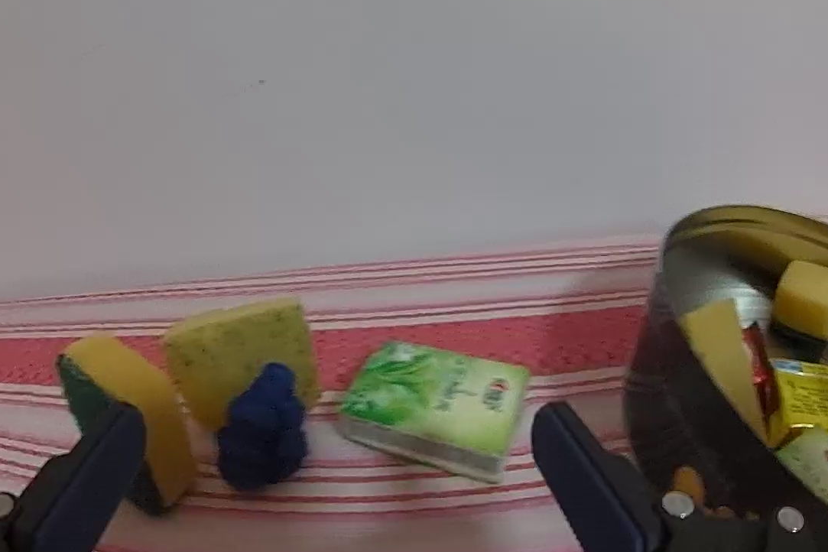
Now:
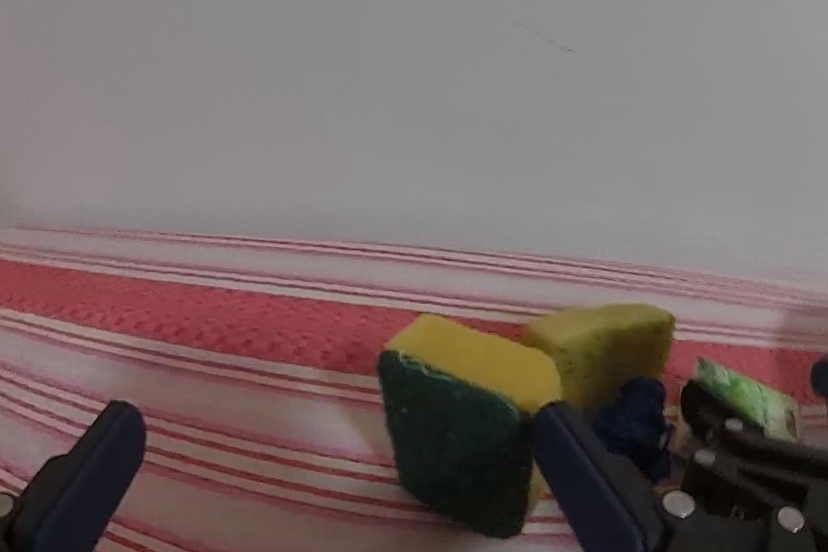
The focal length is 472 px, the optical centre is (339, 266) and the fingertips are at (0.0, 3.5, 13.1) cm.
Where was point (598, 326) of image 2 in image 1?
[208, 321]
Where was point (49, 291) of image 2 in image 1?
out of view
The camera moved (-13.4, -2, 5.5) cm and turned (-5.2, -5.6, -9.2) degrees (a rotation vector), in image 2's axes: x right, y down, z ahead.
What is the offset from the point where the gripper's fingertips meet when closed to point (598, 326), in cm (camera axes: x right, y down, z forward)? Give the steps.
In image 1: (208, 321)
Lens distortion: too large to triangulate
Depth by eye ≈ 14.9 cm
Right of the camera ≈ 9.2 cm
Down from the camera ≈ 2.1 cm
Offset = (right, down, depth) − fingertips = (9.2, 2.1, 14.9) − (0.0, 3.5, 13.1) = (9.2, -1.4, 1.8) cm
Between the fingers? no
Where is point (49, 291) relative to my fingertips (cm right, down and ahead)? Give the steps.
In image 1: out of view, so can't triangulate
Depth by eye ≈ 27.4 cm
Right of the camera ≈ -19.6 cm
Down from the camera ≈ 1.7 cm
Offset = (right, down, depth) − fingertips = (-19.6, 1.7, 27.4) − (0.0, 3.5, 13.1) = (-19.6, -1.8, 14.3) cm
Between the fingers? no
